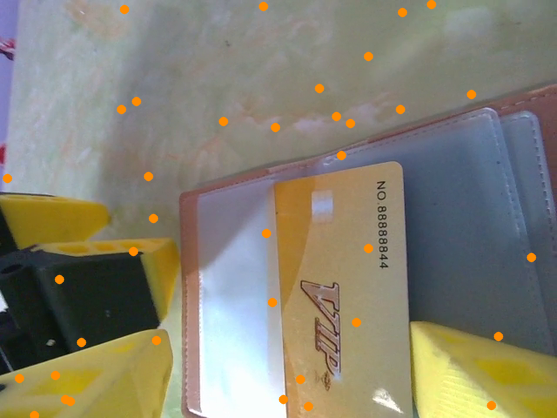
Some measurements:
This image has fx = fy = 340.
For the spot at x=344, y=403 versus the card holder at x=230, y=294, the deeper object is the card holder at x=230, y=294.
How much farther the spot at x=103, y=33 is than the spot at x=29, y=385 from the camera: 8 in.
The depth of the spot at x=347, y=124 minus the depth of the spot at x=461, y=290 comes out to 1 in.
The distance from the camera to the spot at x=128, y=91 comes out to 9 in.
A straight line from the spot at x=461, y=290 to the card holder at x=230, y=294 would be 4 in long.
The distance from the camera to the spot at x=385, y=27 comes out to 5 in.
